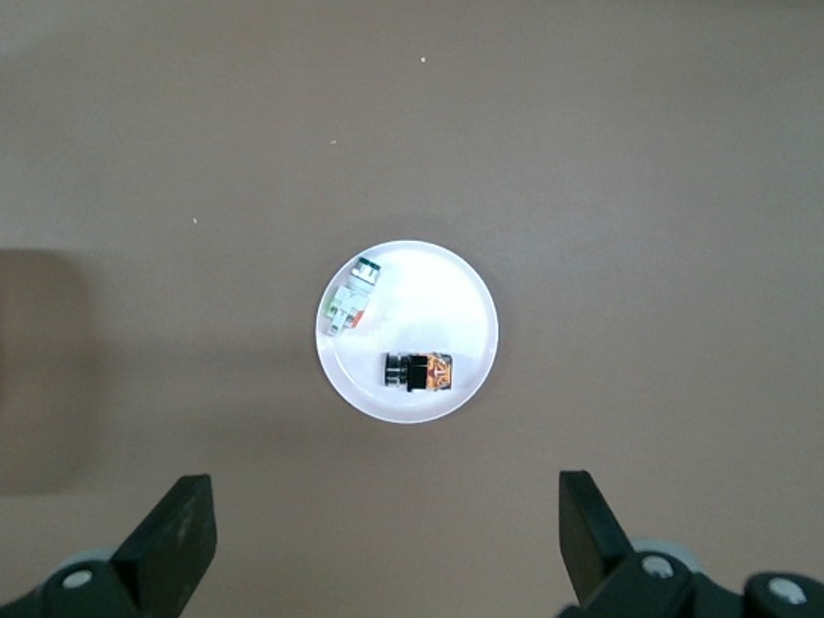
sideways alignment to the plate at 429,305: 2.0 cm right.
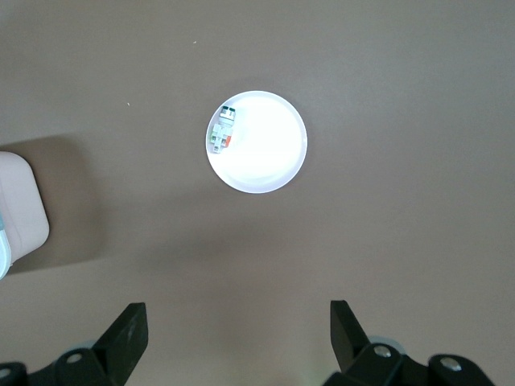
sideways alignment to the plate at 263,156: 2.2 cm right.
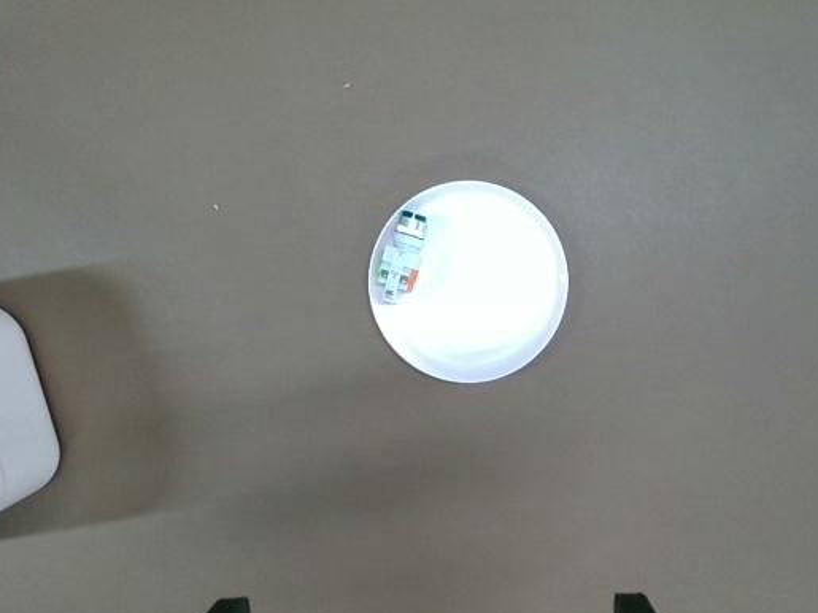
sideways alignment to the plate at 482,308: 2.2 cm right.
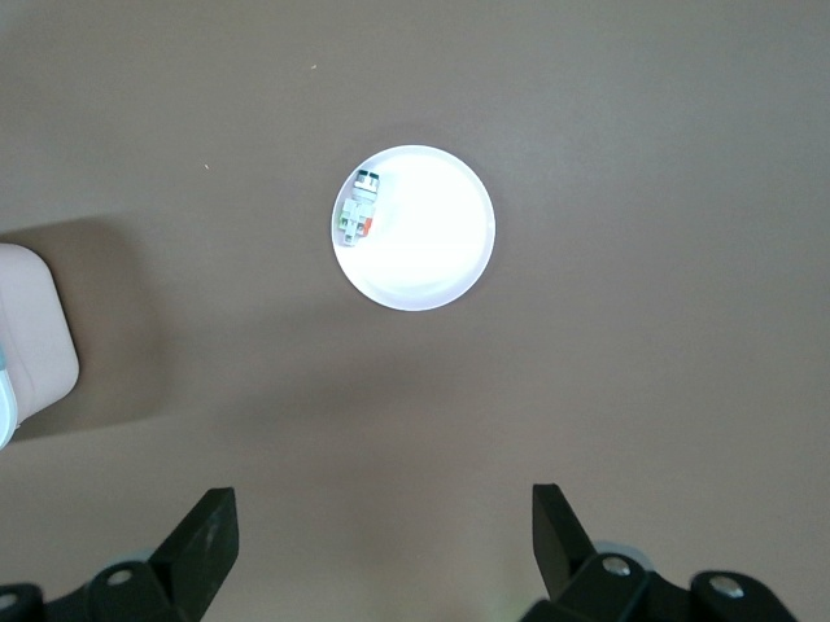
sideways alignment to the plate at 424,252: 2.2 cm right.
